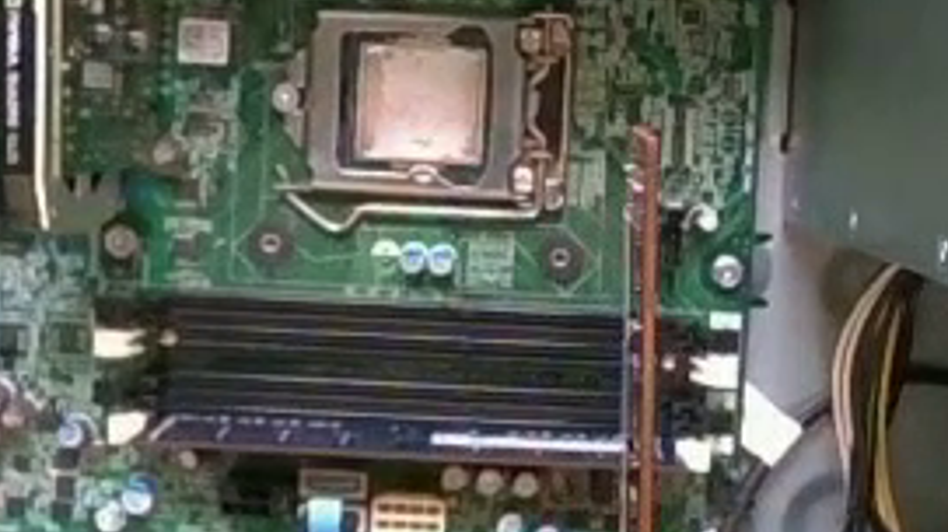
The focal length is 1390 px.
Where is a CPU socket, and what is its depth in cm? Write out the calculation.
Location: (425, 117)
Edge pixels: (288, 120), (568, 120)
Apparent size = 568 - 288 = 280 px
Real size ≈ 7.2 cm
Distance from the camera = focal length × real size / apparent size = 1390 × 7.2 / 280 = 35.7 cm
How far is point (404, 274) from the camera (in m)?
0.360
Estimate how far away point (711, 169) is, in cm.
35.8
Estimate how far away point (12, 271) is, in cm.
35.9
